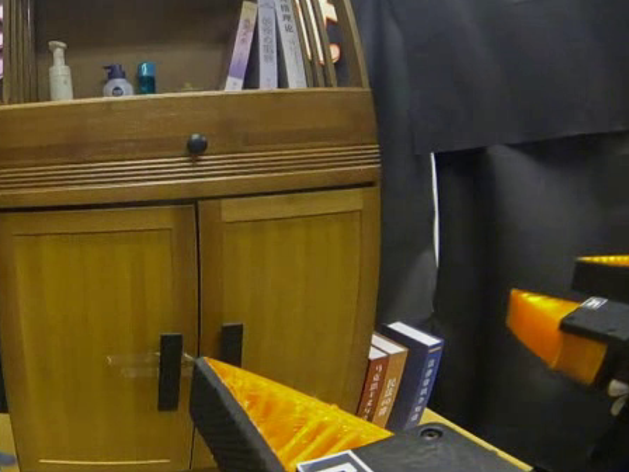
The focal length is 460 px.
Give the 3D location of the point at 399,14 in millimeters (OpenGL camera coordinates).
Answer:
(343, 730, -1266)

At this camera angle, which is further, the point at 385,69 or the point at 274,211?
the point at 385,69

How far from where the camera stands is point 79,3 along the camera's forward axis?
70.9 cm

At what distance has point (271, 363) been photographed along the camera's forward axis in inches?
25.01

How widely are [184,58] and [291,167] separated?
45.5cm

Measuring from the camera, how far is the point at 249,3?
28.76 inches

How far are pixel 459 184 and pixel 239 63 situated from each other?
814mm

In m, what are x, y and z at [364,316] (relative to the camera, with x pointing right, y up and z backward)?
(0.084, -0.135, -0.679)

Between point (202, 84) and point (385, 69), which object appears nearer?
point (202, 84)

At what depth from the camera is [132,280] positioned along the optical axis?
1.730 feet

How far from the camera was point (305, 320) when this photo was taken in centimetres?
64.1

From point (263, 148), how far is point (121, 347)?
348 mm

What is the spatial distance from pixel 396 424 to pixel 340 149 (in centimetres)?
66.9

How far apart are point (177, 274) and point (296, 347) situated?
0.222 metres

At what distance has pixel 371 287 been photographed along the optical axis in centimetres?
67.6

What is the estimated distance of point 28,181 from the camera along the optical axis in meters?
0.451

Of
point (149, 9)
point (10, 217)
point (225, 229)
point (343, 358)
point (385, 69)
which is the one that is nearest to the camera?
point (10, 217)

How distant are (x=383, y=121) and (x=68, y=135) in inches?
38.75

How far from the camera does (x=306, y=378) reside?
670 mm

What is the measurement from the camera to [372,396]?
848 mm

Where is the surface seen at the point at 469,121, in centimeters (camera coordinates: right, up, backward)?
(46.3, 31.6, -118.1)

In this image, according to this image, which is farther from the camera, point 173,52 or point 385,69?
point 385,69

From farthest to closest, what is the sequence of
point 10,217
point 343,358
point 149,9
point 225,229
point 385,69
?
point 385,69 > point 149,9 > point 343,358 > point 225,229 > point 10,217
